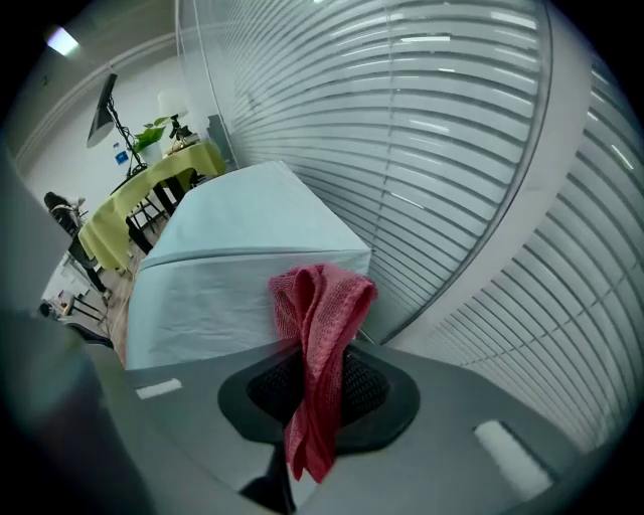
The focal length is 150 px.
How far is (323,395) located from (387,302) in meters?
0.33

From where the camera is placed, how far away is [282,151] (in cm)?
39.9

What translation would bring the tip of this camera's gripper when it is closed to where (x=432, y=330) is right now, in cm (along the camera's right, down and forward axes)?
(25.6, 11.0, 17.4)

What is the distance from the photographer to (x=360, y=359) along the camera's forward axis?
0.230ft

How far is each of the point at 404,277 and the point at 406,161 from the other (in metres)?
0.21

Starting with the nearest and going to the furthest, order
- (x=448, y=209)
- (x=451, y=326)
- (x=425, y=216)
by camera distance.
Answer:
(x=448, y=209) → (x=425, y=216) → (x=451, y=326)

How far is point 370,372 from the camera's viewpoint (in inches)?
2.39

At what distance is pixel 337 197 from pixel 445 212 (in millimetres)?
215

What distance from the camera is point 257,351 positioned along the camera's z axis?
0.07 meters

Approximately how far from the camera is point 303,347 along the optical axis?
0.09m

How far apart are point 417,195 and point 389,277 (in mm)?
181

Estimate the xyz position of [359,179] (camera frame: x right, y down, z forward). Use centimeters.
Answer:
(6.8, -14.2, 25.2)

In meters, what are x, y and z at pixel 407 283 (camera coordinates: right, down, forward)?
(0.170, 0.050, 0.280)

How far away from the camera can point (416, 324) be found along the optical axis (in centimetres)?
30.8

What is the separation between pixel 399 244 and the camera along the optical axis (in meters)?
0.25

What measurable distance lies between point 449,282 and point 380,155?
8.96 inches

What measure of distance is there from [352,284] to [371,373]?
0.05 meters

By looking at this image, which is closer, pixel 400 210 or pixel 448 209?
pixel 448 209

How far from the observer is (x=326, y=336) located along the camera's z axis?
0.08m

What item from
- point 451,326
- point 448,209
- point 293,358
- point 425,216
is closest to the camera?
point 293,358

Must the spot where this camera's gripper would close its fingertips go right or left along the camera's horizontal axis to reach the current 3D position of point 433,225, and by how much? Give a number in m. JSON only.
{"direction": "right", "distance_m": 0.166}

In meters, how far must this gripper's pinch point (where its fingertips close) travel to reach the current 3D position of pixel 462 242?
0.22

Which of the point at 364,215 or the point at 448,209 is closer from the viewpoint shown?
the point at 448,209

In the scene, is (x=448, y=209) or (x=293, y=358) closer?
(x=293, y=358)

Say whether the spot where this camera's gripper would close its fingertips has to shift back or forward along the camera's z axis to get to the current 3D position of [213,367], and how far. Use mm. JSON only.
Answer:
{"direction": "back", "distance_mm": 58}

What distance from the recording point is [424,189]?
17.6 cm

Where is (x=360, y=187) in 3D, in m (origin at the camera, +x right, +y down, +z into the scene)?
(0.071, -0.129, 0.259)
